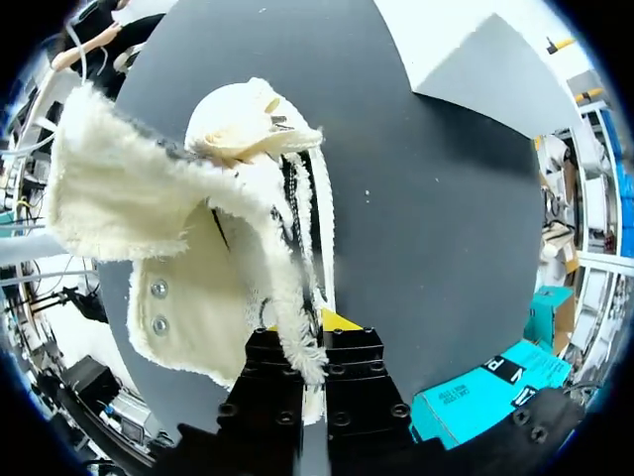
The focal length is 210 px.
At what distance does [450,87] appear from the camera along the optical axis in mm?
144

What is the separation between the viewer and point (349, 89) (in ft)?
0.538

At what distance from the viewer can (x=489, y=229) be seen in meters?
0.188

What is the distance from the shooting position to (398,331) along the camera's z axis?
0.600ft

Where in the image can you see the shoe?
(197,248)

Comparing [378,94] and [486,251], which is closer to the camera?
[378,94]

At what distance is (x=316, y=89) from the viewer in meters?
0.161

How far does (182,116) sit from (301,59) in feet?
0.437

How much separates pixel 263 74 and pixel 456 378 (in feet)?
1.459

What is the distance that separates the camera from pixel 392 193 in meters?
0.173

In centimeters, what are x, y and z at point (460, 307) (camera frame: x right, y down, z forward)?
(16.2, 8.3, 19.0)

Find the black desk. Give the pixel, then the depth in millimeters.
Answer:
(426,179), 176 millimeters

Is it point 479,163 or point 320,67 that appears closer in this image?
point 320,67

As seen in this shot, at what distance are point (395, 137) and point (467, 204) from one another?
0.347 feet

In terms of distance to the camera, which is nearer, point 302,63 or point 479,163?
point 302,63

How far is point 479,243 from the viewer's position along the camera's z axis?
187 mm

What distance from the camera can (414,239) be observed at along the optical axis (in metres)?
0.178

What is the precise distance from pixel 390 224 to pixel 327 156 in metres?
0.080

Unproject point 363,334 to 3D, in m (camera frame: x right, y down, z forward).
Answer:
(0.020, 0.045, 0.085)
